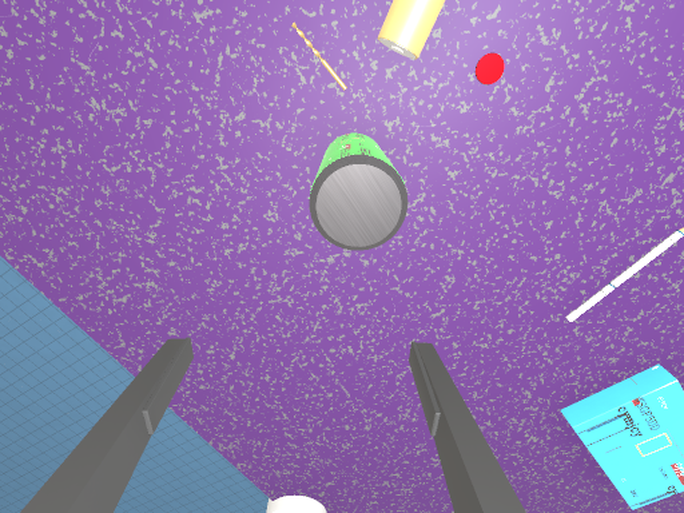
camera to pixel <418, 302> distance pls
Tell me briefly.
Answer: Pixel <418, 302> has a depth from the camera of 36.2cm.
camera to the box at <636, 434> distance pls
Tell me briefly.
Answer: The box at <636, 434> has a depth from the camera of 40.3cm.
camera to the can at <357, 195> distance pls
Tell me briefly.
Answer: The can at <357, 195> has a depth from the camera of 18.0cm.
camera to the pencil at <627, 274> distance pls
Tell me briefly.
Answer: The pencil at <627, 274> has a depth from the camera of 34.0cm.
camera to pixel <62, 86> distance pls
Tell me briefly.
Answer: Pixel <62, 86> has a depth from the camera of 28.1cm.
